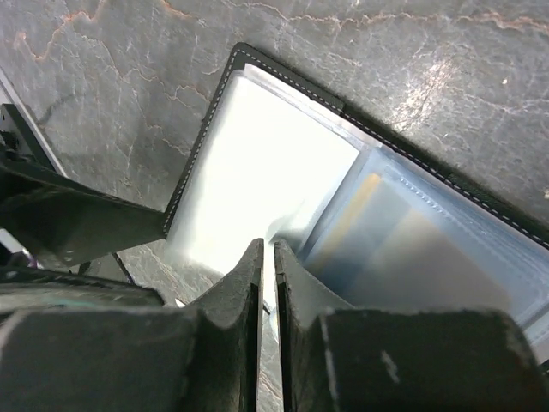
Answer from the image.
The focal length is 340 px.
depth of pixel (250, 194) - 156 mm
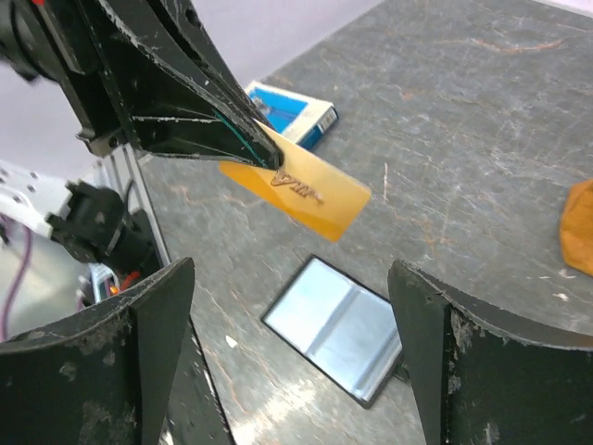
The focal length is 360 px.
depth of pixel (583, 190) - 367 mm
